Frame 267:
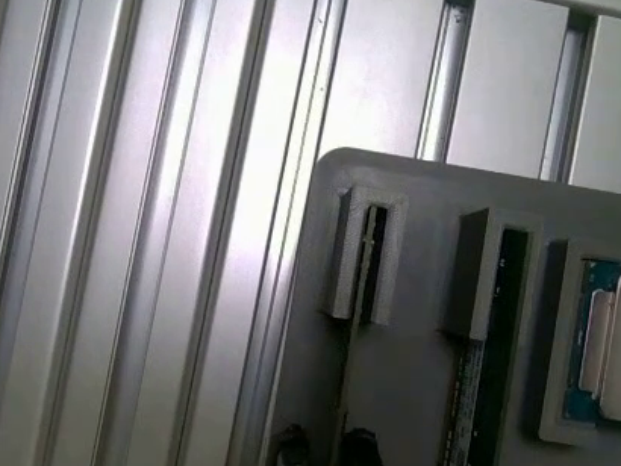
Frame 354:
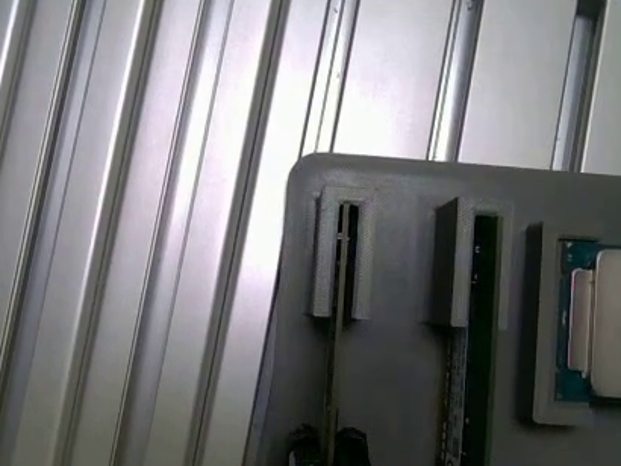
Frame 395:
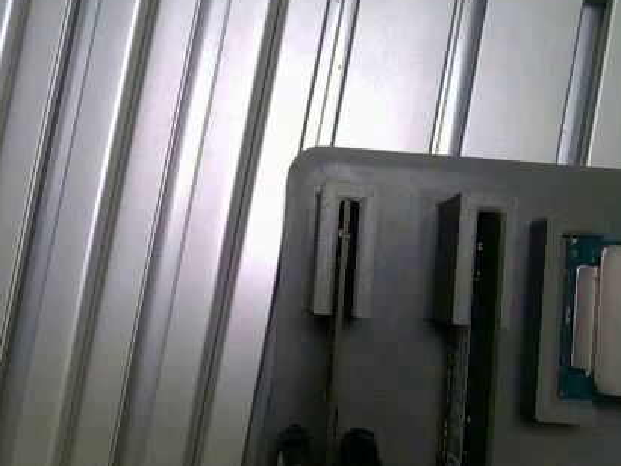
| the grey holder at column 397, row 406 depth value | 0.18 meters |
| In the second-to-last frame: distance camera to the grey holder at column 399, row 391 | 0.18 meters |
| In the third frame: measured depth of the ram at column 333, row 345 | 0.17 meters |
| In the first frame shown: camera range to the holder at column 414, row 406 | 0.17 meters |
